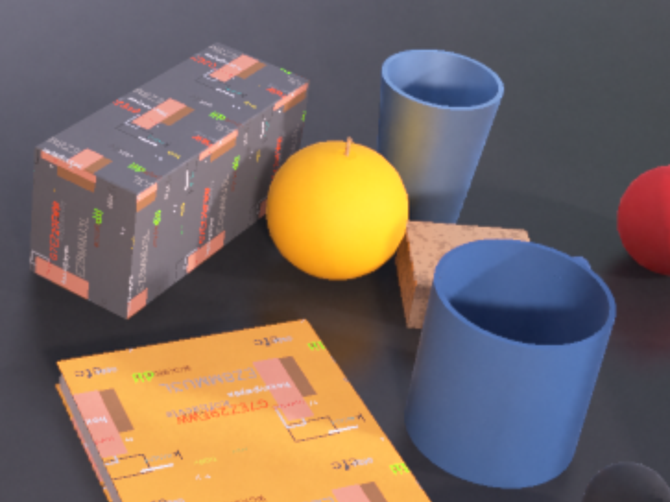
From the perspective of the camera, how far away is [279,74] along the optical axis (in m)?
0.902

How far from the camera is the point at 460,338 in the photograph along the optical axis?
0.722 metres

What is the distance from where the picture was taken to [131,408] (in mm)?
741

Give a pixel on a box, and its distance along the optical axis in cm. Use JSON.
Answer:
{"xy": [163, 176], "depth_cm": 79.4}

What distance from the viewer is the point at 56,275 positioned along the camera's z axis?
0.835 meters

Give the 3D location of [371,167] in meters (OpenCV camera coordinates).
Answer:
(0.020, -0.046, 0.848)

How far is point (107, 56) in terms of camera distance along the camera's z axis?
1.059 meters

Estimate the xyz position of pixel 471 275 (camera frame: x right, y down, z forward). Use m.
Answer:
(0.069, 0.013, 0.784)

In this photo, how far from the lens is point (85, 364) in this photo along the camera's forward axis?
2.504 feet

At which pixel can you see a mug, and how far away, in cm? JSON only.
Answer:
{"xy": [501, 384], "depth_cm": 72.2}

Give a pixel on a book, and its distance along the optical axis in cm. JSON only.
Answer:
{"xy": [264, 499], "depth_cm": 70.4}

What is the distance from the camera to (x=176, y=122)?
84.0cm

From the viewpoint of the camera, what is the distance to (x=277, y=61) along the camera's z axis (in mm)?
1088
